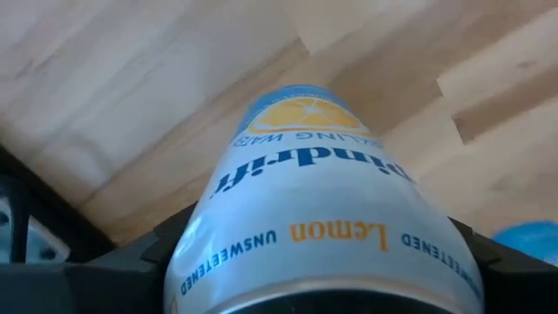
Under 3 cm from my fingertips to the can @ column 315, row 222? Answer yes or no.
no
